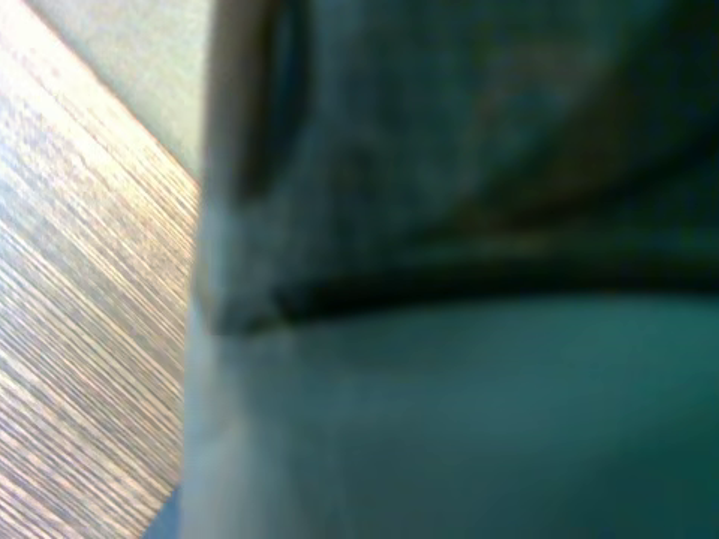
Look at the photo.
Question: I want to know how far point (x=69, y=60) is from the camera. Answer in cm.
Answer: 25.0

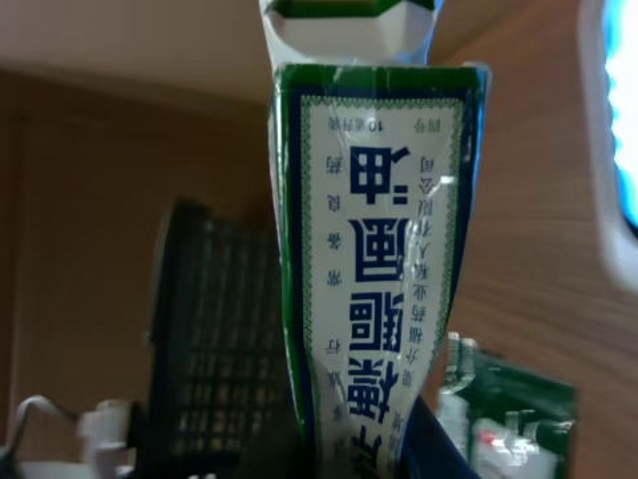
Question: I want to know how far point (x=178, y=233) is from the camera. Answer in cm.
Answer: 51.3

